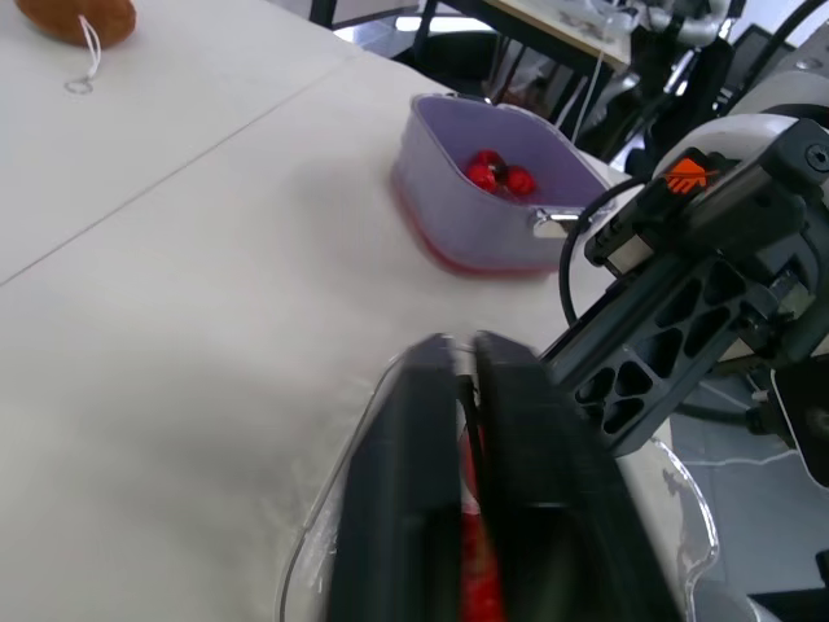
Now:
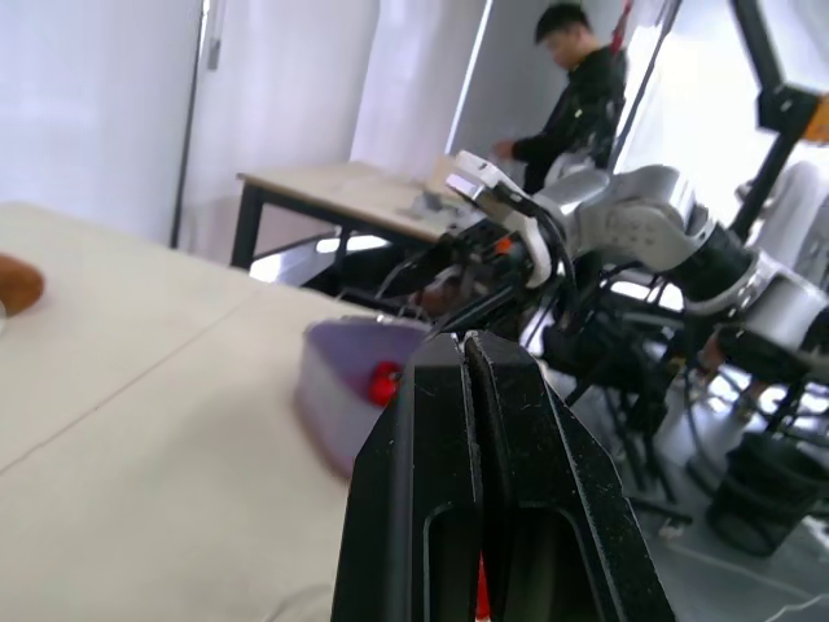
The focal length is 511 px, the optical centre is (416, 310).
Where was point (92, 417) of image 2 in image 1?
[198, 165]
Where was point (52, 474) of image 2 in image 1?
[169, 213]
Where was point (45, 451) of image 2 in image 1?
[160, 191]
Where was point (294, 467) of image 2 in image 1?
[391, 242]
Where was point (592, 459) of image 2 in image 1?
on the gripper
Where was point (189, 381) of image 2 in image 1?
[286, 143]
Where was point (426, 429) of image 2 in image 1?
on the gripper
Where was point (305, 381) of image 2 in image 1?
[408, 157]
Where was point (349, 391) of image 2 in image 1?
[460, 171]
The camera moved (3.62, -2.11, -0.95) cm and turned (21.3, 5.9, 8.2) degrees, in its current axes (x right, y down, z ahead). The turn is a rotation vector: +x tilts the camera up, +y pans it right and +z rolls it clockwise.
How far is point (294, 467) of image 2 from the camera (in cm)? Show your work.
In image 1: (391, 242)
Lens distortion: small
Without the rotation = (391, 242) rotated by (-21.3, -5.9, -8.2) degrees = (340, 443)
Disparity in x = 340 - 294 = 46 px
Pixels from centre = 340 - 416 = -76 px
Depth = (focal length * move right - pixels from centre * move ahead) / disparity = (511 * 3.62 - (-76) * (-0.95)) / 46 = (1849.82 - 72.2) / 46 = 1777.62 / 46 = 38.6 cm
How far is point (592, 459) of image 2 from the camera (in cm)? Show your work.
In image 1: it moves with the camera, so can't triangulate
Depth by eye: about 6.3 cm
